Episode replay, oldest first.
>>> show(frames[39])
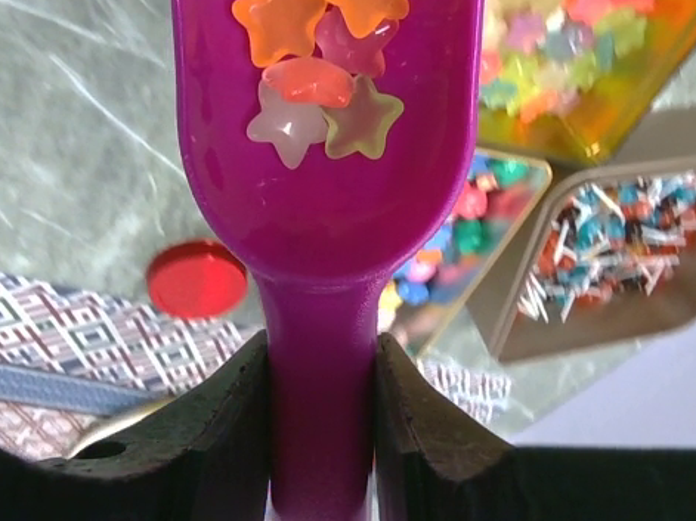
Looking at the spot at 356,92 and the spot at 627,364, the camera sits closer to the spot at 356,92.
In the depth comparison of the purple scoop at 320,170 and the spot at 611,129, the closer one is the purple scoop at 320,170.
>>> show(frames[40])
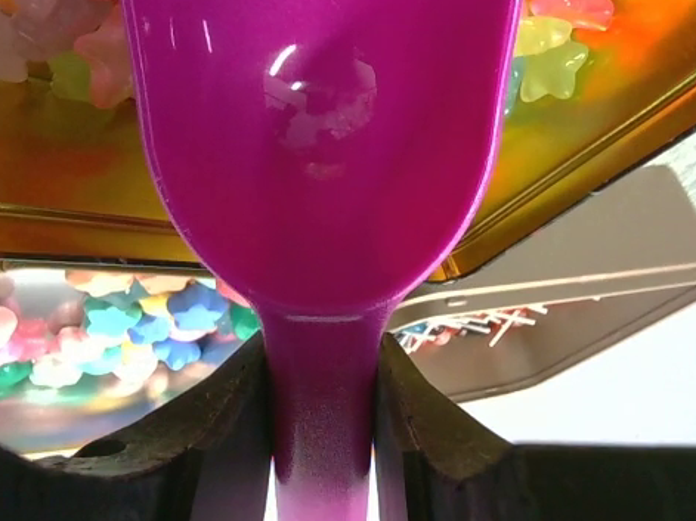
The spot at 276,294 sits 9.9 cm from the camera.
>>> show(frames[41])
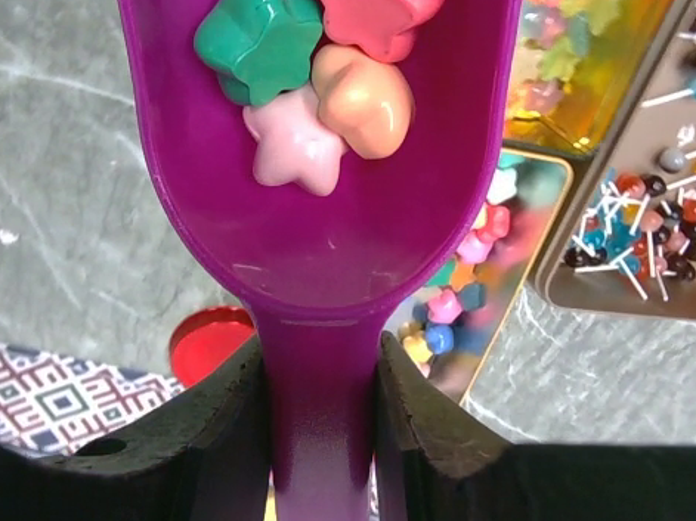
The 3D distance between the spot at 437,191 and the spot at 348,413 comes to 4.9 cm.
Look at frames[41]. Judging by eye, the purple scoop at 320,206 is 11.7 cm from the camera.
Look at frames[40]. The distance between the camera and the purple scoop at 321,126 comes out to 9.1 cm.
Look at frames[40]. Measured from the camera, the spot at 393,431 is 8.4 cm away.
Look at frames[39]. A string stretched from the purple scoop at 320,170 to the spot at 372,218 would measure 1.3 cm.
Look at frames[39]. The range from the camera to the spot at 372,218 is 10.9 cm.
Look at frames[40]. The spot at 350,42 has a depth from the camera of 8.6 cm.
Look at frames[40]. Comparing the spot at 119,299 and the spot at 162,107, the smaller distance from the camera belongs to the spot at 162,107.
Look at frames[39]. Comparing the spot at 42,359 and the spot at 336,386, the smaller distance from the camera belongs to the spot at 336,386.
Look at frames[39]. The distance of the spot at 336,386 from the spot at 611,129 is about 26.0 cm.
